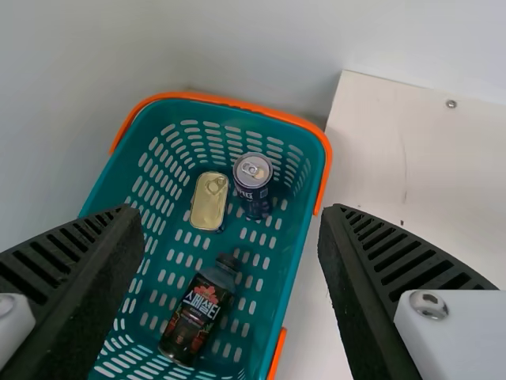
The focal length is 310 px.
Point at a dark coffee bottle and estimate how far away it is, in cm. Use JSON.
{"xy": [194, 315], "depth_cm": 43.6}
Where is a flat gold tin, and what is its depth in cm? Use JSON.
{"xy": [209, 201], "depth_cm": 51.8}
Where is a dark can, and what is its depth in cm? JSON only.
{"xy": [253, 186], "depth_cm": 41.5}
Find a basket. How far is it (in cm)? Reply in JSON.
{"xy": [301, 237], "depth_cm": 33.1}
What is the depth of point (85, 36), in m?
0.426
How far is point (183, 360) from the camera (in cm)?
42.2
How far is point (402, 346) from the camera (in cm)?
6.4
